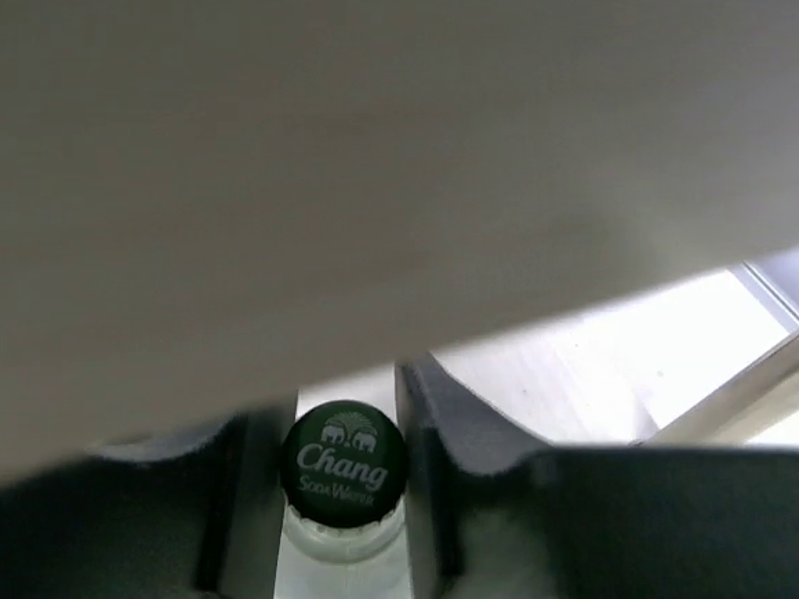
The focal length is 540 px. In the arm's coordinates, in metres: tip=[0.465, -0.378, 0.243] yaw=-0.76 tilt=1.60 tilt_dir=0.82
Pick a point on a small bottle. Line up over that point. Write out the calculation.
Small bottle: at (345, 454)
Spot straight below the gripper: (303, 547)
Error right in the image ≈ -0.002 m
Error up in the image ≈ -0.045 m (measured in the arm's xy plane; from this camera angle, the point appears above the landing spot)
Image right, in the arm's axes = (cos(yaw), sin(yaw)) = (cos(-0.76), sin(-0.76)) = (0.725, -0.689)
Image up, in the arm's axes = (-sin(yaw), cos(yaw)) = (0.689, 0.725)
Move = error right · image right + error up · image up = -0.002 · (0.725, -0.689) + (-0.045) · (0.689, 0.725) = (-0.032, -0.031) m
New position = tip + move = (0.465, -0.378) + (-0.032, -0.031) = (0.433, -0.409) m
Distance to move = √((-0.032)² + (-0.031)²) = 0.045 m
Lined up to begin with (within 0.02 m)? 0.045 ≥ 0.02, so no
